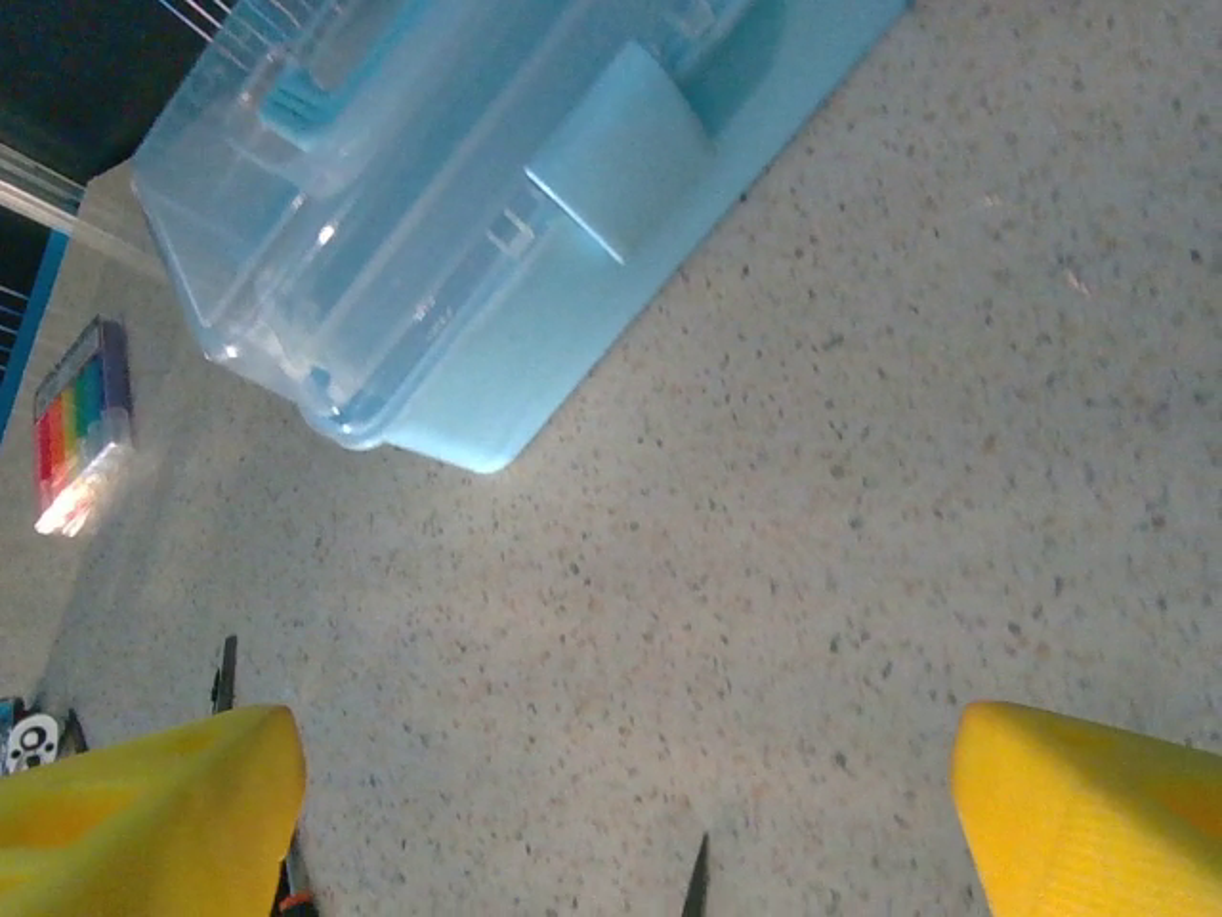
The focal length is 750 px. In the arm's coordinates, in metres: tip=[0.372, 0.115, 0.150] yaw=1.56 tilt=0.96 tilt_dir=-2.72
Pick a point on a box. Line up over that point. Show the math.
Box: at (461, 213)
Spot straight below the gripper: (886, 751)
Offset right in the image ≈ -0.081 m
Offset up in the image ≈ 0.151 m
Image right, in the arm's axes = (cos(yaw), sin(yaw)) = (cos(1.56), sin(1.56)) = (0.011, 1.000)
Image up, in the arm's axes = (-sin(yaw), cos(yaw)) = (-1.000, 0.011)
Move = offset right * image right + offset up * image up = -0.081 * (0.011, 1.000) + 0.151 * (-1.000, 0.011) = (-0.152, -0.079) m
New position = tip + move = (0.372, 0.115) + (-0.152, -0.079) = (0.220, 0.036) m
Distance to move = sqrt((-0.152)^2 + (-0.079)^2) = 0.171 m
Lined up to begin with (within 0.02 m)? 0.171 >= 0.02, so no
